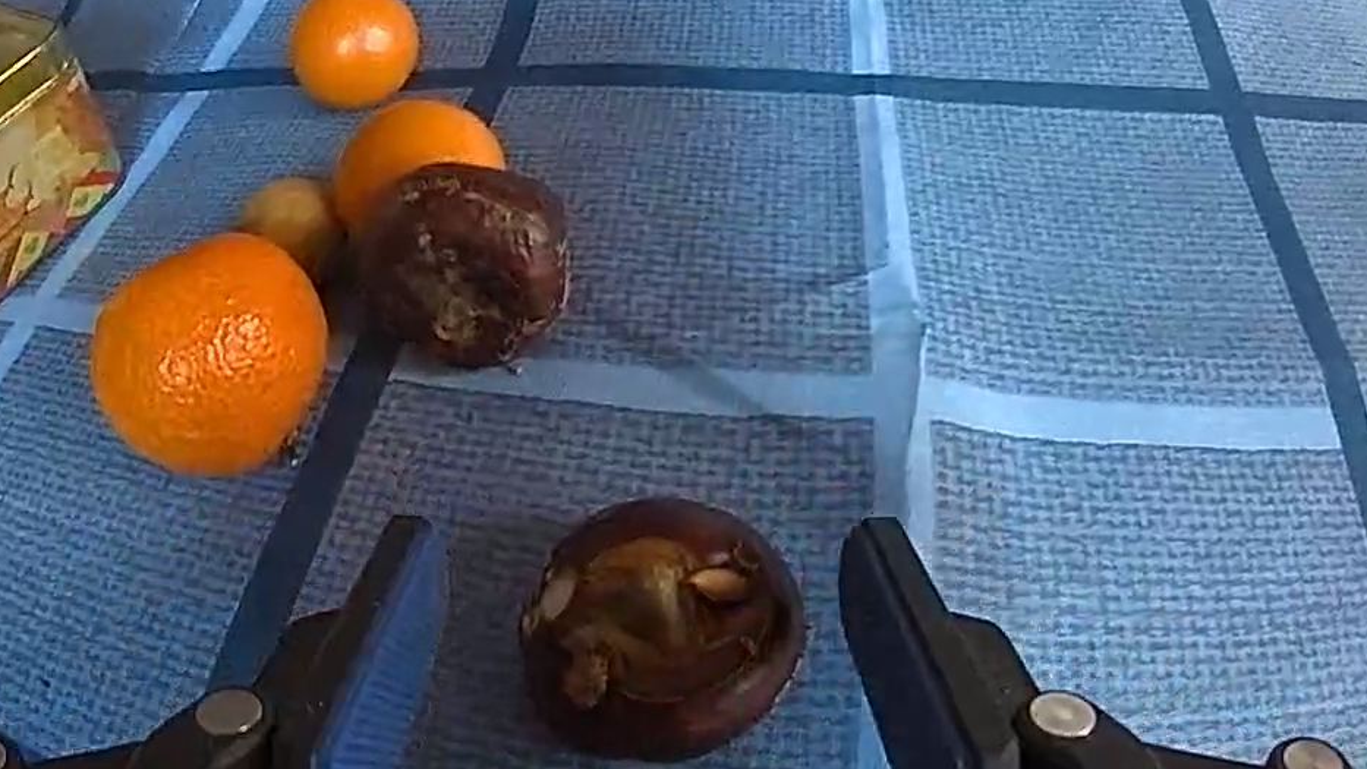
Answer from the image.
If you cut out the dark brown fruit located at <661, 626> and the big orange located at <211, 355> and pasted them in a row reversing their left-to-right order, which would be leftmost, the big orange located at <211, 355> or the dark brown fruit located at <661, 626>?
The dark brown fruit
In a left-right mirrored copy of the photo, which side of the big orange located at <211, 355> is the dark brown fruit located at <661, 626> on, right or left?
Left
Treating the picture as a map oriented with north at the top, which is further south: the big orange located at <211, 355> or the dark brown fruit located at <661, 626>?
The dark brown fruit
